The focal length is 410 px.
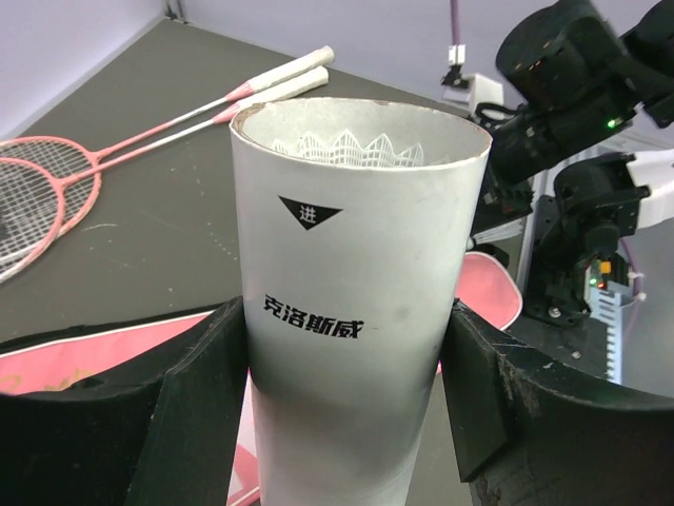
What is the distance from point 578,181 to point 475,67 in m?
0.359

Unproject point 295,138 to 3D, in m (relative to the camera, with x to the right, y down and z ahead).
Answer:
(-0.015, -0.036, 0.127)

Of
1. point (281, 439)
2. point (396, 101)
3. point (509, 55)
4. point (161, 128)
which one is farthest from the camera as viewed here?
point (396, 101)

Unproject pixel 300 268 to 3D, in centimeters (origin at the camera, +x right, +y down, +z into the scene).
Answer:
(-0.9, 0.3, 9.3)

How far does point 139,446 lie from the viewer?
6.6cm

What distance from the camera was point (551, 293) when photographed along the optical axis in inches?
19.13

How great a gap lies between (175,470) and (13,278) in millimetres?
506

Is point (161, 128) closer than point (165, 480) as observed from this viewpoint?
No

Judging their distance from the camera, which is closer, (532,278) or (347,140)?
(347,140)

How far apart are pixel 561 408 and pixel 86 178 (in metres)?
0.612

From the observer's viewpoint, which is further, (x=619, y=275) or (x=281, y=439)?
(x=619, y=275)

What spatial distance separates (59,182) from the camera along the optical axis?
515 mm

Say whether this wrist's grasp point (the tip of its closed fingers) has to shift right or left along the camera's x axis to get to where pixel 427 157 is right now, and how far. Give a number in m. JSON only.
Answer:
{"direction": "right", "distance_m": 0.025}

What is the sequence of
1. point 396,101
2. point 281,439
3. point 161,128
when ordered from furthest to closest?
point 396,101, point 161,128, point 281,439

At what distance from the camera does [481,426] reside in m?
0.096

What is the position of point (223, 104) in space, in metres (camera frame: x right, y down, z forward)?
(-0.184, -0.231, 0.636)

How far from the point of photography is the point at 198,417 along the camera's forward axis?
91 mm

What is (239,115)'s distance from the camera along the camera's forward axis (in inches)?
4.24

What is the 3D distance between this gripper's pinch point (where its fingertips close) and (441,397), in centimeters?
32.4

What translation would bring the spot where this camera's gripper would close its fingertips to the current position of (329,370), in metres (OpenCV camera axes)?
(-0.004, 0.010, -0.045)

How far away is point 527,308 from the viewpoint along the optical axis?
48.0 cm

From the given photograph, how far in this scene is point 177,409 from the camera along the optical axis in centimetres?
8.0

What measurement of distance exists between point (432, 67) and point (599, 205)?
426 millimetres

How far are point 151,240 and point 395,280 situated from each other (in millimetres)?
475

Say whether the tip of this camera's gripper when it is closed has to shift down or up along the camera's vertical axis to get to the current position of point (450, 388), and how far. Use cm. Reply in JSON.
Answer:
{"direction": "down", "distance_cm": 2.2}

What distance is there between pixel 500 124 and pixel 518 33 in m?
0.093

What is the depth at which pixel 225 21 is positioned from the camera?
79.5 centimetres
